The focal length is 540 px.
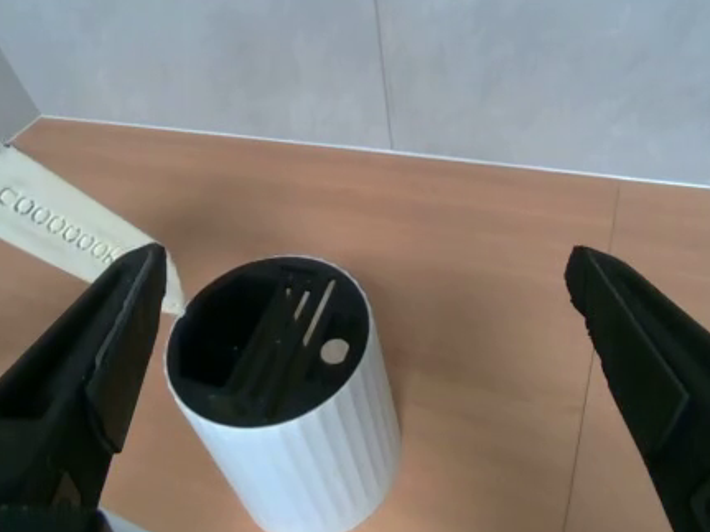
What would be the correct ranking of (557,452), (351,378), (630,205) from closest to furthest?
(351,378) → (557,452) → (630,205)

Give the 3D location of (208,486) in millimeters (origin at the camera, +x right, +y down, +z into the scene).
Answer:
(-137, 206, 491)

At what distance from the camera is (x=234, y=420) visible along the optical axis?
0.319 metres

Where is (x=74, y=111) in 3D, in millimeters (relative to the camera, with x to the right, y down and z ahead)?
(-554, -306, 1031)

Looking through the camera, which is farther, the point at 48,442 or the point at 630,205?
the point at 630,205

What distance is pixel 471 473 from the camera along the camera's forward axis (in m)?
0.466

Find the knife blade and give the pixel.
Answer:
[37, 224]

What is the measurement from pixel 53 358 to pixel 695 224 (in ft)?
2.275

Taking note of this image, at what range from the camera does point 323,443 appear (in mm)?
339

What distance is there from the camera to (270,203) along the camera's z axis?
2.546 feet

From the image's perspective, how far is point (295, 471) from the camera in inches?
13.63

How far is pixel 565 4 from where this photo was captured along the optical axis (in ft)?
1.875

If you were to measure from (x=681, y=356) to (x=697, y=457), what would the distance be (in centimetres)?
1.6

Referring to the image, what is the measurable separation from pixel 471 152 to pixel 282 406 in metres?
0.541

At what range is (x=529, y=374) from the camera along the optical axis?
0.522 m

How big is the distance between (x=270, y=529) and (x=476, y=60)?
559 mm

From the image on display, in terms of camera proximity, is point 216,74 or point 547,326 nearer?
point 547,326

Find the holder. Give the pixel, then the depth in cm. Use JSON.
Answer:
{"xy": [284, 414], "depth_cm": 31.7}

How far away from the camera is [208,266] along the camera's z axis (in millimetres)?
703
